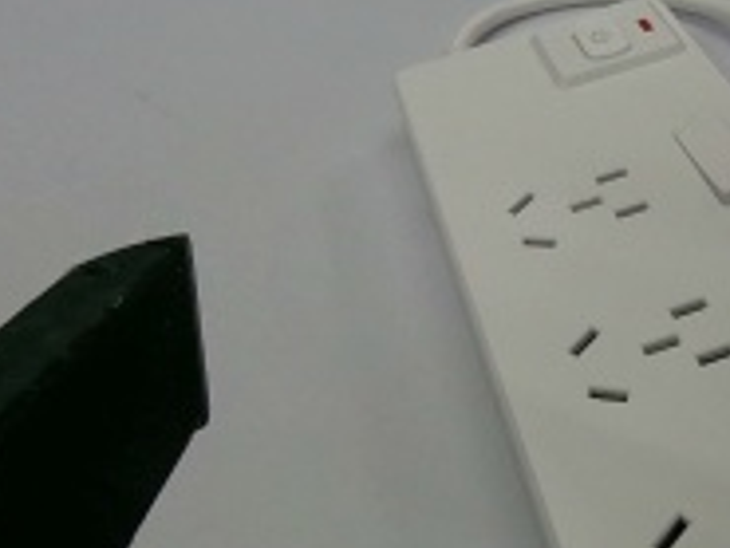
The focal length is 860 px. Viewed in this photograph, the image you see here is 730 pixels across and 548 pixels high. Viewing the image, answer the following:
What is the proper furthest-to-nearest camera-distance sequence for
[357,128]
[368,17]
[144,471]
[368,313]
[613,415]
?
[368,17], [357,128], [368,313], [613,415], [144,471]

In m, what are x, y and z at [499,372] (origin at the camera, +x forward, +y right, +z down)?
(0.177, 0.028, 0.020)

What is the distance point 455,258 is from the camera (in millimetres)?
202

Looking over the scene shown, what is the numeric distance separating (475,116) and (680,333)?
0.293 feet

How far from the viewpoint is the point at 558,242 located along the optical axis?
7.63 inches

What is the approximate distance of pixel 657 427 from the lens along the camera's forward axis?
15.9 cm

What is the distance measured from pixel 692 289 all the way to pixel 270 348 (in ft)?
0.358

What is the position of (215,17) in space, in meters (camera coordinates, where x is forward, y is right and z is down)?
(0.347, -0.058, -0.102)

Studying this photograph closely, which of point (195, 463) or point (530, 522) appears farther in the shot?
point (195, 463)

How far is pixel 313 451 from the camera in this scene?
20.7 centimetres

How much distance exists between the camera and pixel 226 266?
0.833 ft

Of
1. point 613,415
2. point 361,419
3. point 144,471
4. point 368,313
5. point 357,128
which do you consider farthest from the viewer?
point 357,128

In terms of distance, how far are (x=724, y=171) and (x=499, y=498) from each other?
9.0 cm

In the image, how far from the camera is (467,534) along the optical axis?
18.3 centimetres

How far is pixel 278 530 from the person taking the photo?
0.196 meters

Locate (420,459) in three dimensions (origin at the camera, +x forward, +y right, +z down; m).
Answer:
(0.197, 0.013, 0.042)

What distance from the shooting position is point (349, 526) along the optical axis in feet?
0.629

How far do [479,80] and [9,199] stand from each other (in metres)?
0.164

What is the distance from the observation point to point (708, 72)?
21.6 centimetres

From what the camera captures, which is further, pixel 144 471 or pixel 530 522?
pixel 530 522

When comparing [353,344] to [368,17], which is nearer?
[353,344]

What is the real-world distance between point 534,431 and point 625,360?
2.4 cm

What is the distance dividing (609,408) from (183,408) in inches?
3.80
